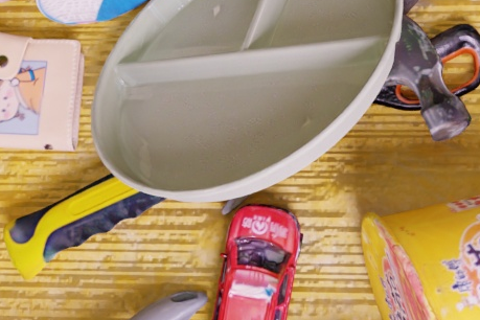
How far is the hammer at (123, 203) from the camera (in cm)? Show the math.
Edges: (8, 227), (479, 65)
Real span across the view: about 34.7 cm
Span in the image = sqrt((479 - 8)^2 + (227 - 65)^2) = 498 px
Focal length: about 960 px
Depth = focal length * real span / span in the image = 960 * 34.7 / 498 = 66.9 cm
